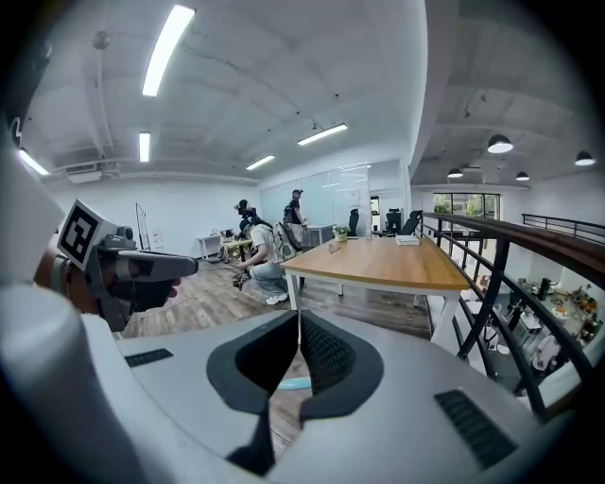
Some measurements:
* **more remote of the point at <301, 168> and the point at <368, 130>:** the point at <301, 168>
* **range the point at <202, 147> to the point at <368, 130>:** 5.09 m
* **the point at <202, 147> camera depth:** 3.68 m
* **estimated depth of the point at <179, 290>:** 2.16 m
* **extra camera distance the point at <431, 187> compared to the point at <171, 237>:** 0.80 m
